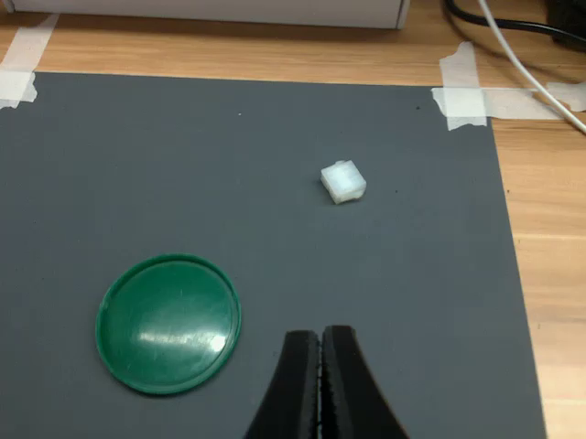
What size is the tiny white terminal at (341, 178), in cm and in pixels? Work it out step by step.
Real size ≈ 2.9 cm
Edge pixels: (334, 162), (352, 199)
Size in the image = sqrt((352 - 334)^2 + (199 - 162)^2) = 41 px
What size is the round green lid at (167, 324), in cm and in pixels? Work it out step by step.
Real size ≈ 8.6 cm
Edge pixels: (106, 365), (231, 283)
Size in the image = sqrt((231 - 106)^2 + (365 - 283)^2) = 149 px
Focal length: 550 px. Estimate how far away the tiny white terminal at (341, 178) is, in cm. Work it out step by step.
Depth = focal length * real size / size in the image = 550 * 2.9 / 41 = 38.9 cm
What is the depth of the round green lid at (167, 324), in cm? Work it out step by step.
Depth = focal length * real size / size in the image = 550 * 8.6 / 149 = 31.7 cm
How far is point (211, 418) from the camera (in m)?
0.315
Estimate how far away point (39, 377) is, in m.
0.326
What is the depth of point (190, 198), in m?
0.388
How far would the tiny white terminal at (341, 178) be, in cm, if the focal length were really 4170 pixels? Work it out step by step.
Depth = focal length * real size / size in the image = 4170 * 2.9 / 41 = 295.0 cm
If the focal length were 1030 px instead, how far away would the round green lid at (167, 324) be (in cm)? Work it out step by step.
Depth = focal length * real size / size in the image = 1030 * 8.6 / 149 = 59.4 cm
